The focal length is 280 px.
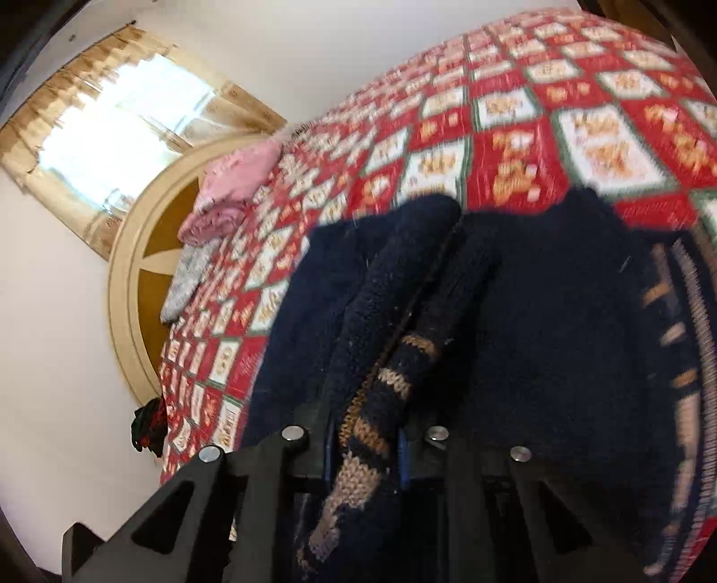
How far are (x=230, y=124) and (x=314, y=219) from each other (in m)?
1.666

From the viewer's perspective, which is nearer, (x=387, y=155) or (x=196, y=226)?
(x=387, y=155)

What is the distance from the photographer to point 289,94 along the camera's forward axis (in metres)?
1.549

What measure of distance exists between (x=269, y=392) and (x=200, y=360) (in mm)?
489

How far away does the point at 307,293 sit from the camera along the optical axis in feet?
0.581

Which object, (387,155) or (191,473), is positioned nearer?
(191,473)

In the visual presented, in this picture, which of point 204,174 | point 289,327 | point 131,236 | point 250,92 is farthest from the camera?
point 250,92

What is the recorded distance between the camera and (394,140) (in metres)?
0.373

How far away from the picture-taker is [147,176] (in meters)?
1.062

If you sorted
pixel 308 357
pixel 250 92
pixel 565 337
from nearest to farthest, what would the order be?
pixel 565 337
pixel 308 357
pixel 250 92

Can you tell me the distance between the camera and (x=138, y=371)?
3.313ft

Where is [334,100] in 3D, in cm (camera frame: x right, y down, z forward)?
(-19.9, -153.8, 160.2)

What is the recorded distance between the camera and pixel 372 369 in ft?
0.325

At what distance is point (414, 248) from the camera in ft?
0.378

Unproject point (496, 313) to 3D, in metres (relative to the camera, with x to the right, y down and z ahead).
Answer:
(0.068, 0.002, 0.126)

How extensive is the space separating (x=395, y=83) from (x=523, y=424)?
0.943 meters

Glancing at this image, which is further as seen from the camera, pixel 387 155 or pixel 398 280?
pixel 387 155

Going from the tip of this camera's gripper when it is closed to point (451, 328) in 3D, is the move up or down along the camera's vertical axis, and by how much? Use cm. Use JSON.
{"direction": "up", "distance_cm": 2.9}

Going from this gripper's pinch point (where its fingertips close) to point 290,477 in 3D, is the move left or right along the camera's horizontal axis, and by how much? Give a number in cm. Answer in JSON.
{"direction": "left", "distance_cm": 2.0}

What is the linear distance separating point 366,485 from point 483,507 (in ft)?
0.132

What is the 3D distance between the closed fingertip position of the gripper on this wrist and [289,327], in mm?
68

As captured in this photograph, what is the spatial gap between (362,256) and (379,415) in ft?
0.326

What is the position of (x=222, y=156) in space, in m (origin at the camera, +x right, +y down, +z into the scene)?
(-0.853, -0.936, 1.347)

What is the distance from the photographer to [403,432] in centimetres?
7.7

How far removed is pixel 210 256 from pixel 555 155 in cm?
127.4

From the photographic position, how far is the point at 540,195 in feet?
0.543

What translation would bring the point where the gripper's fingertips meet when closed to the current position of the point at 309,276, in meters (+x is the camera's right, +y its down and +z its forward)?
(-0.036, -0.059, 0.055)
